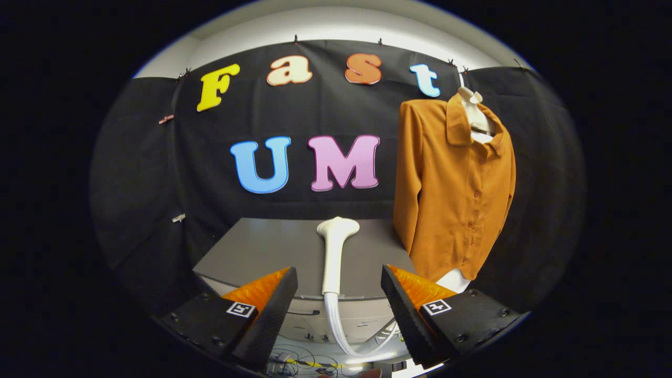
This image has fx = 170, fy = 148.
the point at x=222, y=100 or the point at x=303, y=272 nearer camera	the point at x=303, y=272
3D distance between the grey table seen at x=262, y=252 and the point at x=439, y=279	54.0 cm
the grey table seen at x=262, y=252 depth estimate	38.7 cm
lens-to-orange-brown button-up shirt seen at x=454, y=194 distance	36.2 cm
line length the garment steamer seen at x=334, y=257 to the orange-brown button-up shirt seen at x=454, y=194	33.8 cm
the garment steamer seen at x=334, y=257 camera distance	35.7 cm
